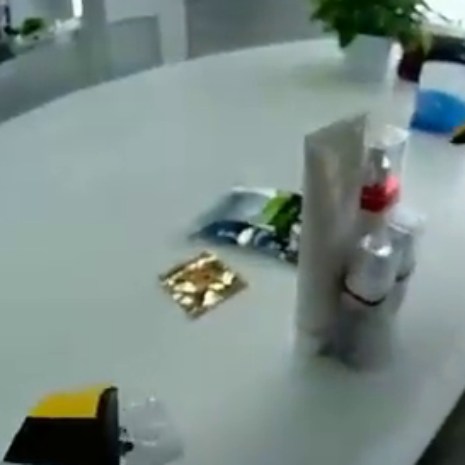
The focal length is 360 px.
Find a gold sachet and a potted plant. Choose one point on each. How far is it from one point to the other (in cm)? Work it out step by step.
Gold sachet: at (200, 283), depth ~ 33.9 cm
Potted plant: at (367, 4), depth ~ 82.7 cm
Difference in the image plane ~ 74.5 cm
Depth difference = 82.7 - 33.9 = 48.8 cm
Straight-line distance = sqrt(difference in the image plane**2 + depth difference**2) = sqrt(74.5**2 + 48.8**2) = 89.1 cm
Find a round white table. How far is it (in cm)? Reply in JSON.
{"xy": [45, 225], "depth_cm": 40.3}
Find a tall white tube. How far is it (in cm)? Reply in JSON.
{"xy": [327, 225], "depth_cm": 19.4}
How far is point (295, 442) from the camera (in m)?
0.22
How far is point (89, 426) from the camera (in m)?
0.08
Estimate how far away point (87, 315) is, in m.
0.30
